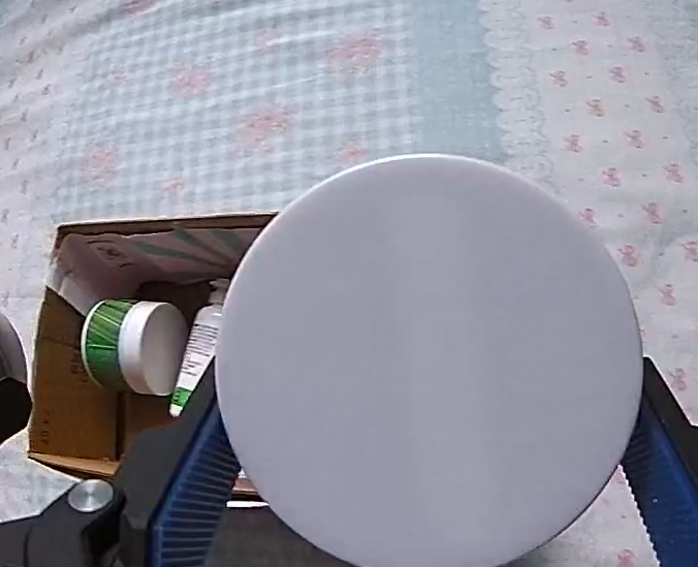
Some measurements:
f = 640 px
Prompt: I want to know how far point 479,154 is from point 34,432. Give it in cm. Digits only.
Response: 38.6

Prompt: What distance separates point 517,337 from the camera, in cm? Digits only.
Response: 9.1

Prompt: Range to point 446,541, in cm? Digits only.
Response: 8.7

